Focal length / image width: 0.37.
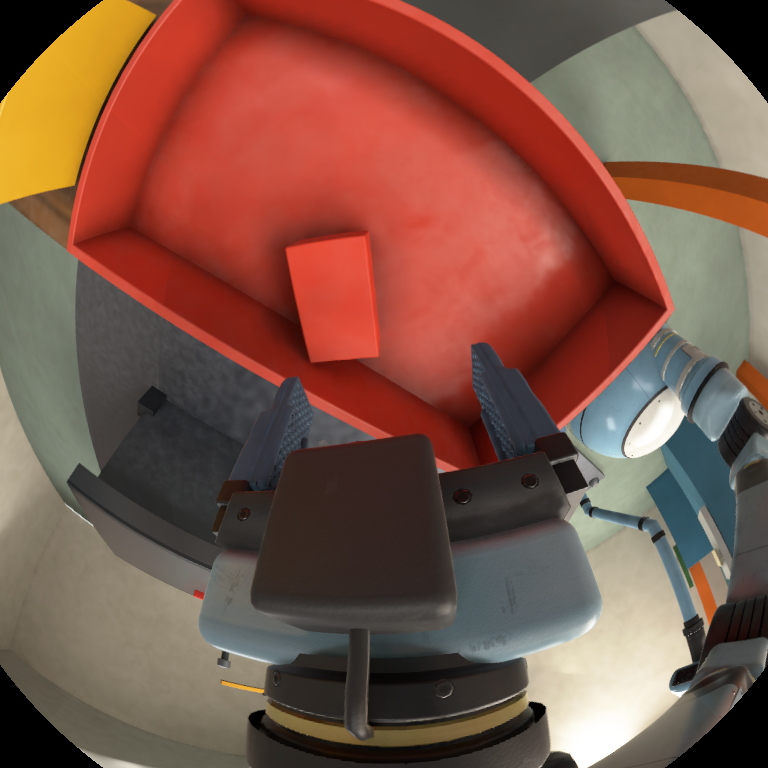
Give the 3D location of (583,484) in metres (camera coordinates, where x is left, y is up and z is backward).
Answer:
(-0.058, -0.029, -0.066)

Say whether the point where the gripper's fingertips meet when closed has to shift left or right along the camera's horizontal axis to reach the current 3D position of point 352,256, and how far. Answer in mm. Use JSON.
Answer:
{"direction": "left", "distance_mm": 24}

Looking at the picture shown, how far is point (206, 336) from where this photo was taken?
18.5cm

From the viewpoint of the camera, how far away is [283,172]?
18.8cm

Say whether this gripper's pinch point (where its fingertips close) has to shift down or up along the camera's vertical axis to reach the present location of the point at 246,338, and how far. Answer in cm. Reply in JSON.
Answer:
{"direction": "up", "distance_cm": 3.5}

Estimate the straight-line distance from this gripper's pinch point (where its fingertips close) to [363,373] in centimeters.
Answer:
12.9

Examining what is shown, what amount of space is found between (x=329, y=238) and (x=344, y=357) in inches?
3.84

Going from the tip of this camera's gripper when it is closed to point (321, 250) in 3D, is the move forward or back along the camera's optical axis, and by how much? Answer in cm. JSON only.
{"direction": "forward", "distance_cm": 2.8}

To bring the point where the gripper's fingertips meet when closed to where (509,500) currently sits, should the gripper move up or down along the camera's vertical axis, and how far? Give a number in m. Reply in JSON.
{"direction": "down", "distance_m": 0.029}

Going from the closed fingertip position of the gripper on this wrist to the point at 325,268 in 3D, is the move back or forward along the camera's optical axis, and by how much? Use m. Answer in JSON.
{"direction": "forward", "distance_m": 0.036}

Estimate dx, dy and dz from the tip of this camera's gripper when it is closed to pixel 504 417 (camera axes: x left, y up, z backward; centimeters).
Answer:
(-4.3, -1.4, 6.0)

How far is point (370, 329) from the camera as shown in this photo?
22.3cm

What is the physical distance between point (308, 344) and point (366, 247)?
3.61 inches

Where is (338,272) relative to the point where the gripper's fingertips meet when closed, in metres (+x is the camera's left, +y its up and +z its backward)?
(0.035, 0.079, -0.038)

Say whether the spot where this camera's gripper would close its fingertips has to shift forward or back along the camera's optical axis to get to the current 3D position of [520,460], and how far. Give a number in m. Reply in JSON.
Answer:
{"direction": "back", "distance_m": 0.090}

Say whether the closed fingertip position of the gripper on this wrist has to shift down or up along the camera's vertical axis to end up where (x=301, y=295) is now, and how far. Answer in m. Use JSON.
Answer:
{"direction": "up", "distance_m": 0.066}

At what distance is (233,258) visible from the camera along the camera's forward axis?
0.230 m

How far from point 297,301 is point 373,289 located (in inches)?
2.46

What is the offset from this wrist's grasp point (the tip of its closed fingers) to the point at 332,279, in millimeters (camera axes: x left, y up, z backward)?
(40, 75, -41)

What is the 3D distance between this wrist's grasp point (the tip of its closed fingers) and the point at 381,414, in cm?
10.0
